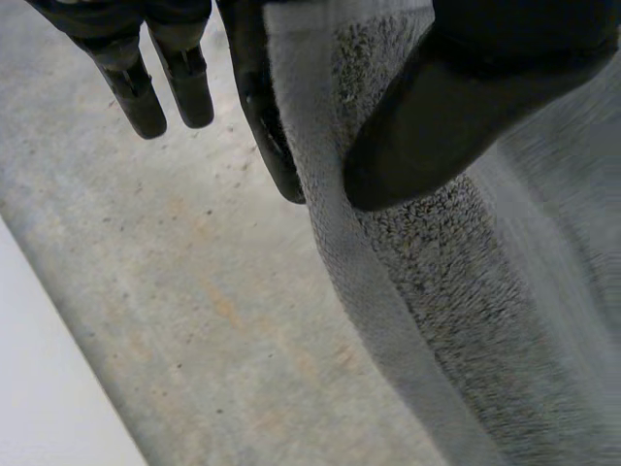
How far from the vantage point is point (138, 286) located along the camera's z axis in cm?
63.0

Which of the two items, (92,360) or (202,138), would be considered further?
(202,138)

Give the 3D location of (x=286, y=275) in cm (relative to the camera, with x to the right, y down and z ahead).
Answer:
(-4.1, 6.4, 62.8)

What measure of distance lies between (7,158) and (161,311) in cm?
43.9

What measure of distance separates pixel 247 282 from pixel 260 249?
0.188 ft

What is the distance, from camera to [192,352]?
1.955 ft

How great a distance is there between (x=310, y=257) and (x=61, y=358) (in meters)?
0.401

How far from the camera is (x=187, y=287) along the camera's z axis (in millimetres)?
627

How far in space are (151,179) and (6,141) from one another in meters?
0.311

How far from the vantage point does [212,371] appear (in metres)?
0.586

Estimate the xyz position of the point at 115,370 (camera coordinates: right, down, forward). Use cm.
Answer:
(-30.7, 21.0, 59.3)

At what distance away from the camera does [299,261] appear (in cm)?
63.4

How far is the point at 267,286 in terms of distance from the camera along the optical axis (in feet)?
2.042

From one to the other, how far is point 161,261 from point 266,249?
0.586 ft

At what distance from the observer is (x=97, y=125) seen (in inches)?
28.70

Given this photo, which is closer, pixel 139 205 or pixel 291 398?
pixel 291 398

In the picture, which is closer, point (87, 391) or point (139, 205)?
point (87, 391)

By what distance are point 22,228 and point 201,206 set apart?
32.1 cm

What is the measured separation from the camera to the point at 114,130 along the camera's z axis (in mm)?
724

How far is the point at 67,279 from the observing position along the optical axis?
0.639m

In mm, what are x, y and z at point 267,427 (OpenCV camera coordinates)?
(-65, 283, 560)
